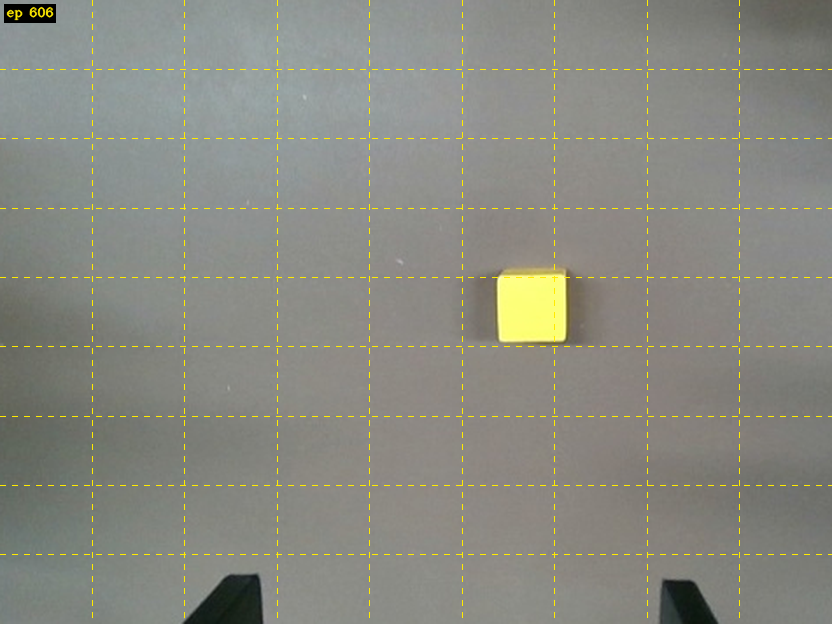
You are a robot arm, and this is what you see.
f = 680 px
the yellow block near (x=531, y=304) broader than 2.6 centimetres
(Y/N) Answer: Y.
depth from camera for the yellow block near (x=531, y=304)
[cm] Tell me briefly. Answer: About 49.0 centimetres from the camera.
